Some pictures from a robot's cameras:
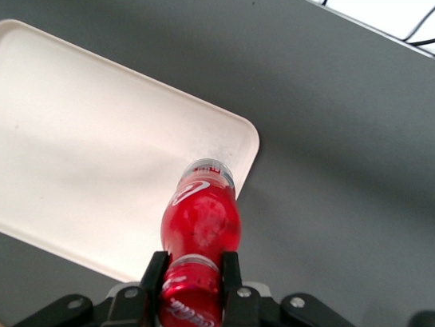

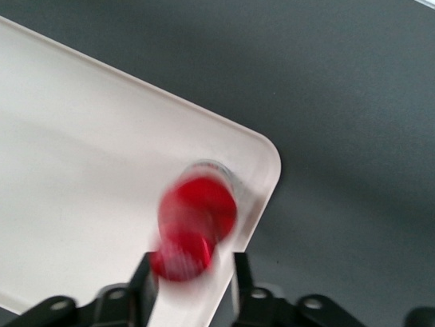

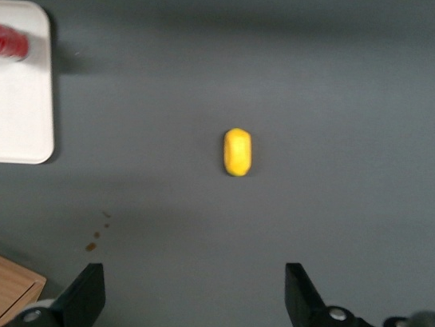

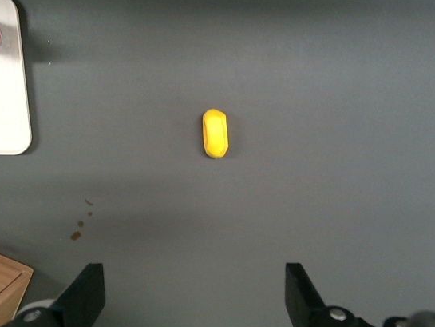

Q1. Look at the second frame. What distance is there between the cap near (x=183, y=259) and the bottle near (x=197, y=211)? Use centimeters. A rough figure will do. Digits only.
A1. 4

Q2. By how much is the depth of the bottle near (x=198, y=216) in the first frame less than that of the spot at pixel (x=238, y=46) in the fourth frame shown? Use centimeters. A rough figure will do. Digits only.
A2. 37

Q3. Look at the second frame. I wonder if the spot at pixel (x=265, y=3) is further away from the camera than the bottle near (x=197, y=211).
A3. yep

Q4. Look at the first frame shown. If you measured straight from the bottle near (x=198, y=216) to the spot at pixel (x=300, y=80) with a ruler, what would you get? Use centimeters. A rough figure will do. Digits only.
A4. 32

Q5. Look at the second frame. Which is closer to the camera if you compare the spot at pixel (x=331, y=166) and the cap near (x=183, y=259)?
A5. cap near (x=183, y=259)

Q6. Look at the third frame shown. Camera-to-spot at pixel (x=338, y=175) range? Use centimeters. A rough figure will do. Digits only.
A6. 58

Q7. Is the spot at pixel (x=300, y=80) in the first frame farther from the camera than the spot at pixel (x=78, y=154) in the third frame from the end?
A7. yep

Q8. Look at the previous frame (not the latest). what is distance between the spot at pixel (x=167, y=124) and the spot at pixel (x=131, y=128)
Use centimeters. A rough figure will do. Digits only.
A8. 7

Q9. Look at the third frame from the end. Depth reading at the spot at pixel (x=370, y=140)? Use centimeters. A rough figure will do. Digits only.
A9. 31

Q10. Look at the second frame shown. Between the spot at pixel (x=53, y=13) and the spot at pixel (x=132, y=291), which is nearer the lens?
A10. spot at pixel (x=132, y=291)

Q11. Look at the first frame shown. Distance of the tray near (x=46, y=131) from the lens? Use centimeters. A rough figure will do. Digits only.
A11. 41

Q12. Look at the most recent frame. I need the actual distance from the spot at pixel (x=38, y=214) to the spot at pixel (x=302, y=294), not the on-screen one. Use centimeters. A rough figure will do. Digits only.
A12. 59

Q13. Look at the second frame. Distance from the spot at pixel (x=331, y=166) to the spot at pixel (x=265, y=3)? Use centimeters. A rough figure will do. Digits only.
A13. 17

